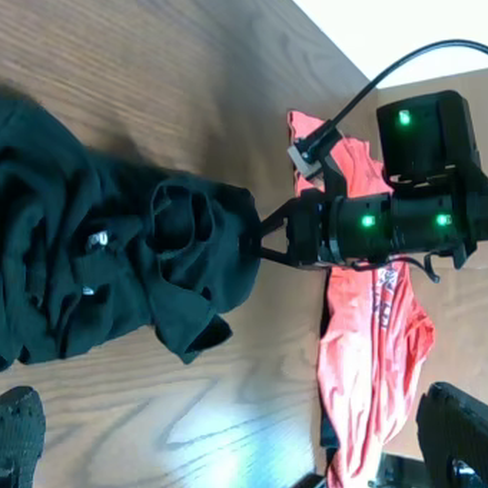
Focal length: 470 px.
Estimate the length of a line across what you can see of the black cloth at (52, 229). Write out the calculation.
Real size ≈ 16.7 cm
Edges: (26, 362), (71, 133)
Size in pixels = √((71 − 26)² + (362 − 133)²) = 233 px
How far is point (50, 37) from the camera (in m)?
0.354
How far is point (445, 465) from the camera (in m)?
0.086
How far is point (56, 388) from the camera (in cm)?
35.3
